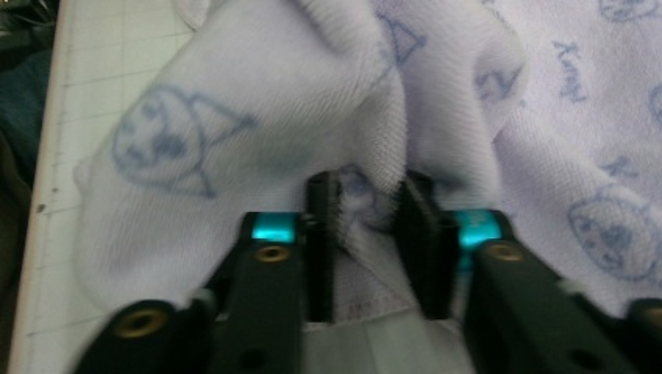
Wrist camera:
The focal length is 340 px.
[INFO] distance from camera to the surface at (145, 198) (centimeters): 8.4
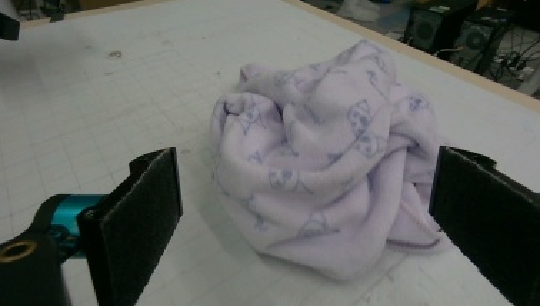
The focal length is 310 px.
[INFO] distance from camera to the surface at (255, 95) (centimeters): 24.8
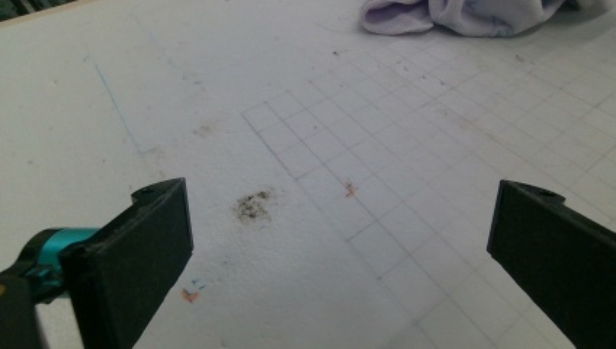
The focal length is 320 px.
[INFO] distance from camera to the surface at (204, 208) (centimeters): 17.7
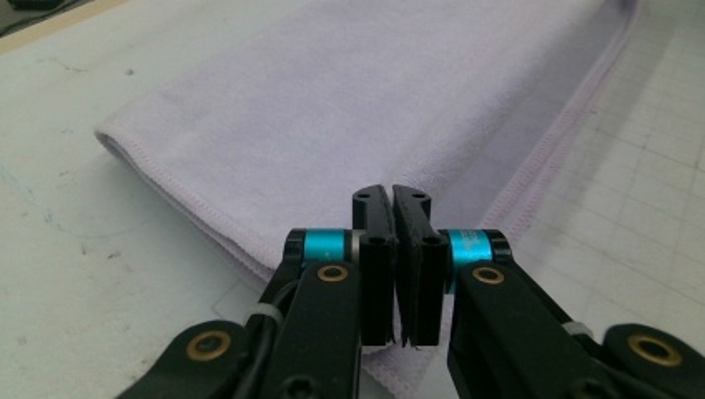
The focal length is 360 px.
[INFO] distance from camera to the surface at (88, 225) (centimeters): 16.7
